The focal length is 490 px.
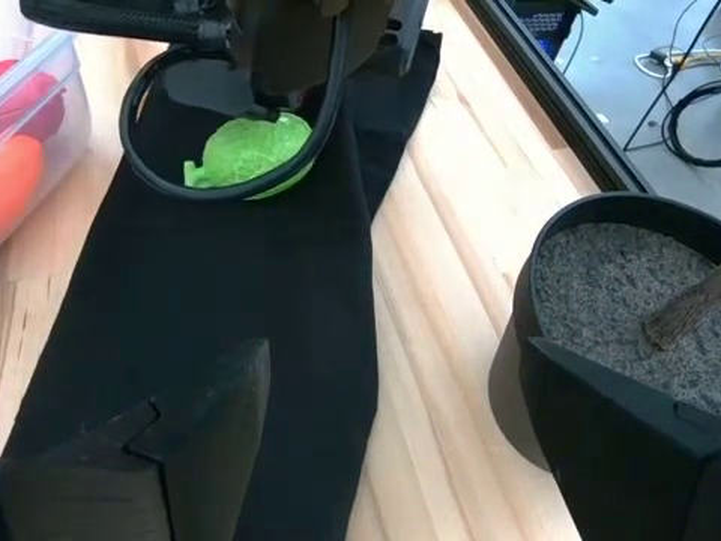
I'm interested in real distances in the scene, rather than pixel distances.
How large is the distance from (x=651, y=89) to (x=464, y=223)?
2047 mm

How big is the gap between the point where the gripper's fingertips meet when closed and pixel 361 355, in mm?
145

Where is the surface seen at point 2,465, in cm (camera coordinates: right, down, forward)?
(-2.6, 1.4, 3.5)

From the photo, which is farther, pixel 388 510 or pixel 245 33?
pixel 388 510

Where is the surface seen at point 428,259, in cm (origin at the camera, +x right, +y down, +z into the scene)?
(4.2, -0.7, 30.2)

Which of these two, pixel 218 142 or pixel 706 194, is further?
pixel 706 194

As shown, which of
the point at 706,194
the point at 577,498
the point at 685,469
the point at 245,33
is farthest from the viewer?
the point at 706,194

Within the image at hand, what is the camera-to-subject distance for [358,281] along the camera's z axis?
0.891 ft

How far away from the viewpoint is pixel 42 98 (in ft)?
0.84

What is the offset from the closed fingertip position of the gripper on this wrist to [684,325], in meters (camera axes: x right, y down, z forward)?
(0.108, 0.001, 0.068)

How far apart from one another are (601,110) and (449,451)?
190.2 centimetres

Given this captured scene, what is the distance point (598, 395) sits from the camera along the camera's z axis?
79 millimetres

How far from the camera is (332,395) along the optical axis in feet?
0.78

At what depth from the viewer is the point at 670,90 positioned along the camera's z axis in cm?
191.7

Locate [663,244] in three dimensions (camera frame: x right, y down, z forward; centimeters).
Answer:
(13.7, -1.2, 22.1)

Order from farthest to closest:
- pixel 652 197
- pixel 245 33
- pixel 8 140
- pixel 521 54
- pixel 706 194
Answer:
pixel 706 194 → pixel 521 54 → pixel 8 140 → pixel 652 197 → pixel 245 33

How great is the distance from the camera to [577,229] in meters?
0.22

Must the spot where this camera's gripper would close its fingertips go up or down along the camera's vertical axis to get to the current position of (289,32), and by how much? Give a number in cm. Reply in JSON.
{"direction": "up", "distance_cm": 10.4}

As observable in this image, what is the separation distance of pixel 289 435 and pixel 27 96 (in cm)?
21.2

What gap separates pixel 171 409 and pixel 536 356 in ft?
0.23

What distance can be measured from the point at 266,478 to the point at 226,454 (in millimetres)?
153

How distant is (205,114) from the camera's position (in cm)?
34.0

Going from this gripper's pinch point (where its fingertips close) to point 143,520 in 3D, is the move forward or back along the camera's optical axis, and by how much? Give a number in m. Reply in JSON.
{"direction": "back", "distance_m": 0.055}

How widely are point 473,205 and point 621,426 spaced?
0.27 m

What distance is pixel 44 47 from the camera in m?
0.24

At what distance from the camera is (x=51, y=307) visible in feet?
0.83

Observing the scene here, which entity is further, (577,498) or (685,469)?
(577,498)
